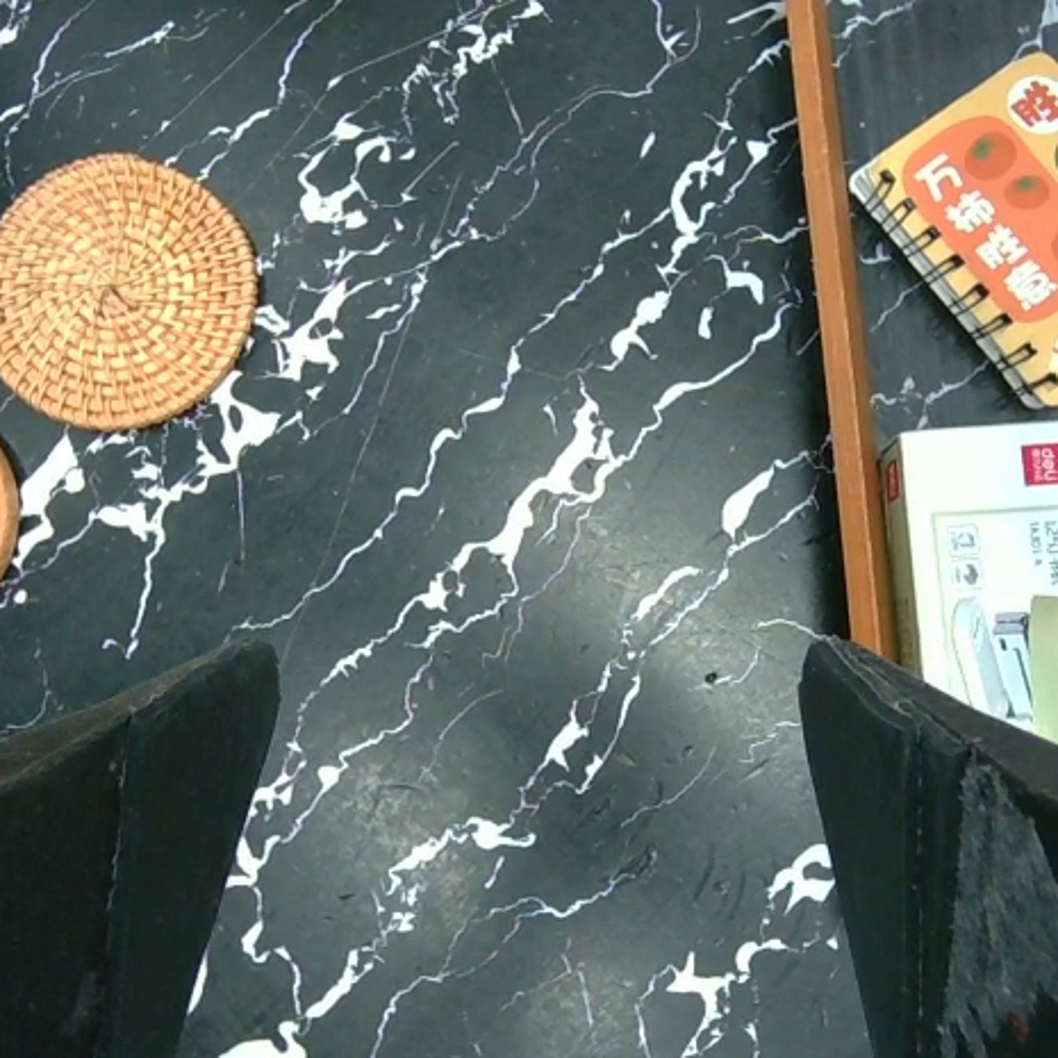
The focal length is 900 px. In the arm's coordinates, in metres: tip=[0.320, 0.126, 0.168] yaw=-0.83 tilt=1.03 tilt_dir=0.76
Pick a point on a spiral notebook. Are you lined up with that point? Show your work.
Spiral notebook: at (1022, 205)
Where the gripper would land, going straight down: (563, 672)
Offset right in the picture: about 0.154 m
Offset up in the picture: about 0.153 m
Picture right, in the arm's axes = (cos(yaw), sin(yaw)) = (cos(-0.83), sin(-0.83)) = (0.675, -0.738)
Picture up, in the arm's axes = (-sin(yaw), cos(yaw)) = (0.738, 0.675)
Move = offset right * picture right + offset up * picture up = 0.154 * (0.675, -0.738) + 0.153 * (0.738, 0.675) = (0.217, -0.010) m
New position = tip + move = (0.320, 0.126) + (0.217, -0.010) = (0.537, 0.116) m
Length of the move = sqrt(0.217^2 + (-0.010)^2) = 0.217 m
Lined up (within 0.02 m)? 0.217 >= 0.02, so no
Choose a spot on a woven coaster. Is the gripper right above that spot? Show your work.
Woven coaster: at (117, 271)
Where the gripper would land, going straight down: (563, 672)
Offset right in the picture: about -0.155 m
Offset up in the picture: about 0.137 m
Picture right, in the arm's axes = (cos(yaw), sin(yaw)) = (cos(-0.83), sin(-0.83)) = (0.675, -0.738)
Picture up, in the arm's axes = (-sin(yaw), cos(yaw)) = (0.738, 0.675)
Move = offset right * picture right + offset up * picture up = -0.155 * (0.675, -0.738) + 0.137 * (0.738, 0.675) = (-0.004, 0.207) m
New position = tip + move = (0.320, 0.126) + (-0.004, 0.207) = (0.316, 0.333) m
Length of the move = sqrt((-0.004)^2 + 0.207^2) = 0.207 m
Lined up (within 0.02 m)? 0.207 >= 0.02, so no
